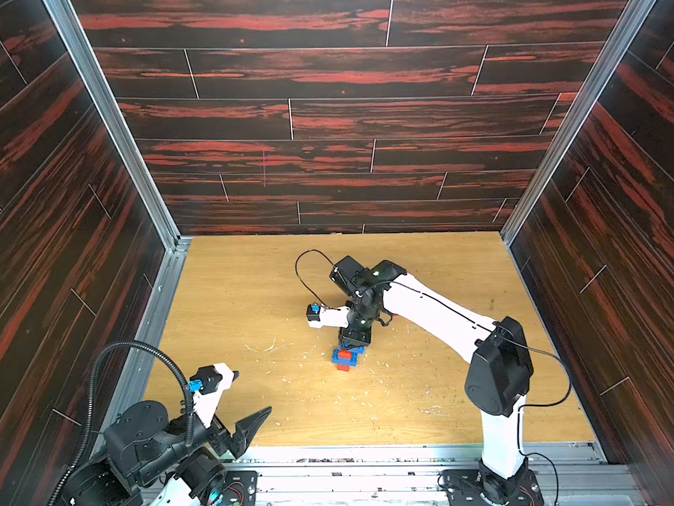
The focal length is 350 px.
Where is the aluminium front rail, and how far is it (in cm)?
(300, 486), 76.6 cm
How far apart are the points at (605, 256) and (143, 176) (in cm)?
123.0
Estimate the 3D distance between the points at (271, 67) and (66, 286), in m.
0.670
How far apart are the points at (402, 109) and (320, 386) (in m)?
0.739
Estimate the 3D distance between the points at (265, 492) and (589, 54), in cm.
123.2
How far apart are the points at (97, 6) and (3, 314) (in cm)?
64.4
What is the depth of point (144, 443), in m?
0.431
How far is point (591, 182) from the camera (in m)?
0.864
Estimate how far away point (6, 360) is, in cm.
61.1
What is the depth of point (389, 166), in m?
1.022
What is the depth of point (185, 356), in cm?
96.7
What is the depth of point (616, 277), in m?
0.788
